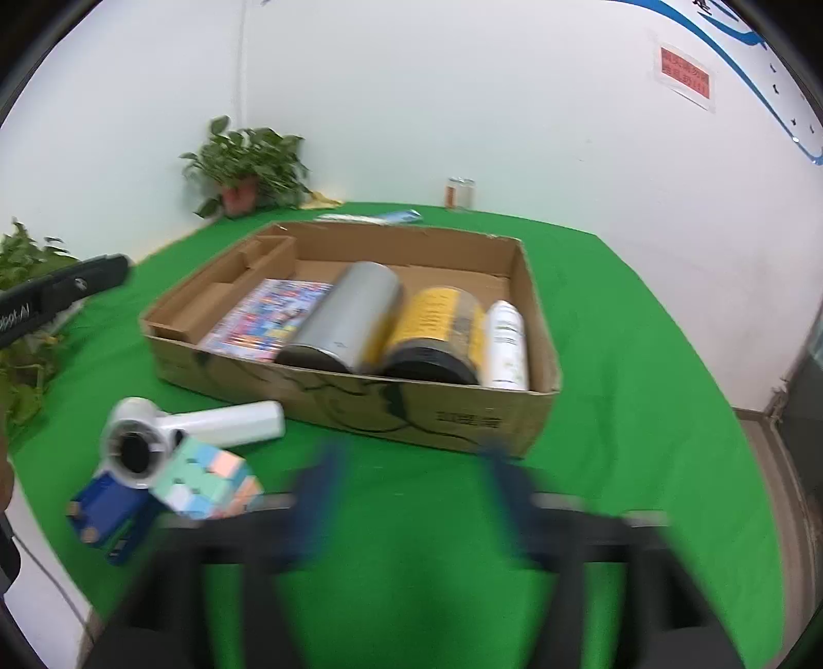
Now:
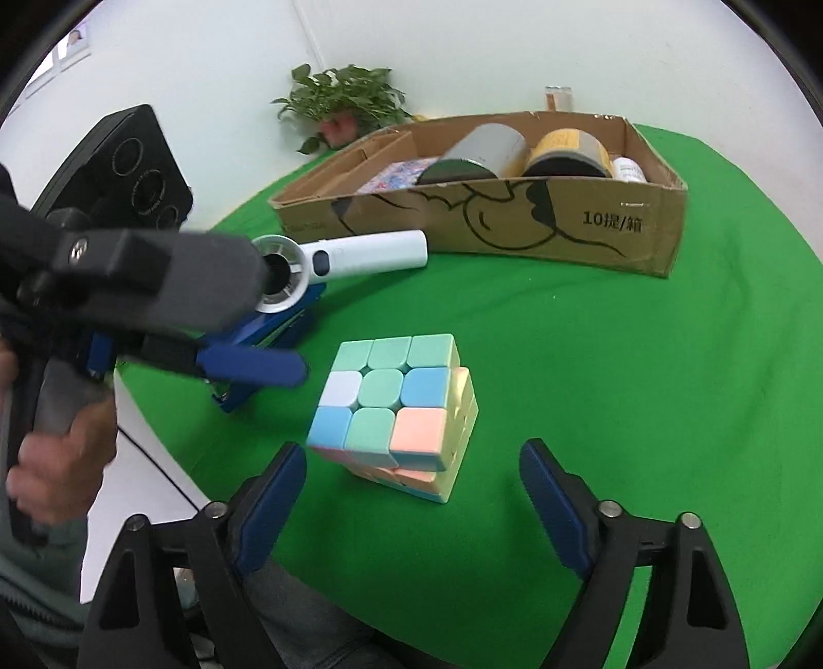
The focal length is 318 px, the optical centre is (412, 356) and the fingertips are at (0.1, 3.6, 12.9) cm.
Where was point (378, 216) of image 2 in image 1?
[238, 378]
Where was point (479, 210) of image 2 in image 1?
[332, 398]
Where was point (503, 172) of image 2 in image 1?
[361, 355]
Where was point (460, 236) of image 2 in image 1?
[315, 413]
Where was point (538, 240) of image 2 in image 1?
[391, 427]
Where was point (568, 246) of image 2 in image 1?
[420, 434]
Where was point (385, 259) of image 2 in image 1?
[239, 436]
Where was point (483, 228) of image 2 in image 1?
[336, 412]
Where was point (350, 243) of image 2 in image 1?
[207, 419]
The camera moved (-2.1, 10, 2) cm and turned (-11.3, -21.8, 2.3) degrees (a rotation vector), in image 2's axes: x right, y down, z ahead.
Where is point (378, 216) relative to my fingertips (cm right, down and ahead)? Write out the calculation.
In image 1: (238, 378)
Lens distortion: too large to triangulate
Estimated depth ≈ 27.5 cm
Right of the camera ≈ -3.2 cm
Down from the camera ≈ -13.0 cm
Offset = (right, down, depth) − fingertips = (-3.2, -13.0, 27.5) − (0.1, 3.6, 12.9) = (-3.3, -16.6, 14.6) cm
Would the fingertips close on that exact spot? no
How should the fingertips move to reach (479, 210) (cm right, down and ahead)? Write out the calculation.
In image 1: (332, 398)
Lens distortion: too large to triangulate
Estimated depth ≈ 23.1 cm
Right of the camera ≈ 5.3 cm
Down from the camera ≈ -11.6 cm
Offset = (right, down, depth) − fingertips = (5.3, -11.6, 23.1) − (0.1, 3.6, 12.9) = (5.2, -15.2, 10.2) cm
Would the fingertips close on that exact spot? no
